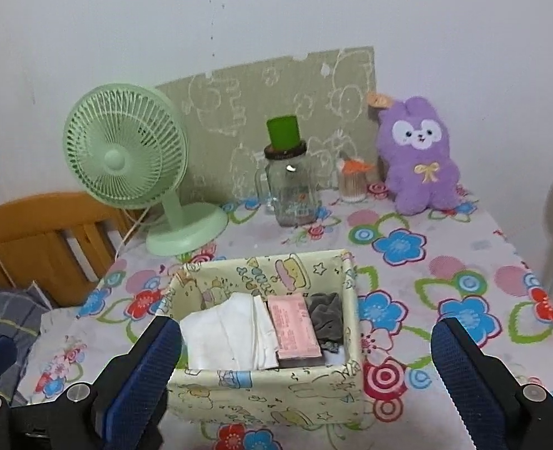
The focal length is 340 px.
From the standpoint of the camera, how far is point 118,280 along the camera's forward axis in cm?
56.5

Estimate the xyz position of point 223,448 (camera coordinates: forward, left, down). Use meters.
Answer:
(0.276, 0.055, 0.214)

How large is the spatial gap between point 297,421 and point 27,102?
0.888 m

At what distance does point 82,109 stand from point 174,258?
0.986 ft

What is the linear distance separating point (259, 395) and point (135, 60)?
648 millimetres

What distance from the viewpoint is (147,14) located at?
551 mm

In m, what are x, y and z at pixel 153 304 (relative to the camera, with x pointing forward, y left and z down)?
(0.489, 0.188, 0.120)

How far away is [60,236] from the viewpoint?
82.4 cm

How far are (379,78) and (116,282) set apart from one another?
0.613 m

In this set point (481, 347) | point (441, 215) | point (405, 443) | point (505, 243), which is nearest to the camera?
point (405, 443)

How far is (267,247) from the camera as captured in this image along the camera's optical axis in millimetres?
562

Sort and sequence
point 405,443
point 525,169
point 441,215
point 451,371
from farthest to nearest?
1. point 525,169
2. point 441,215
3. point 405,443
4. point 451,371

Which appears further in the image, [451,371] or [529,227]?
[529,227]

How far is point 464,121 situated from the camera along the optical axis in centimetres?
60.3

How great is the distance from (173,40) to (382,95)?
0.420 meters

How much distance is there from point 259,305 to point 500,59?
2.144 feet

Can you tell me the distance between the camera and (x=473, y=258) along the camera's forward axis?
42.6cm

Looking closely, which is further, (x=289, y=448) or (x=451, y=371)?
(x=289, y=448)

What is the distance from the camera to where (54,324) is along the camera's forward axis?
0.650 meters

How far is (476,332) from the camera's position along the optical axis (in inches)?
12.68

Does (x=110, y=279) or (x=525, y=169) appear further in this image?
(x=525, y=169)

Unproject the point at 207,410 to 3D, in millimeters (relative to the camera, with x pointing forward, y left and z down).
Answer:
(276, 66, 168)

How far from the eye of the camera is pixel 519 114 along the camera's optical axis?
57.1 cm
